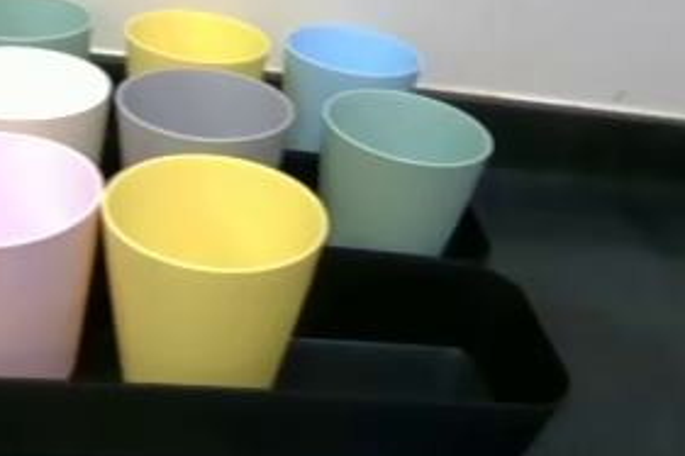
Would panning the wrist camera slightly left bring the yellow cup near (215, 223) nearer the image centre?
Options: yes | no
Answer:
yes
If the camera pans left, does the yellow cup leave the frame later or earlier than whatever is at the centre right now?
Options: later | earlier
Answer:
later
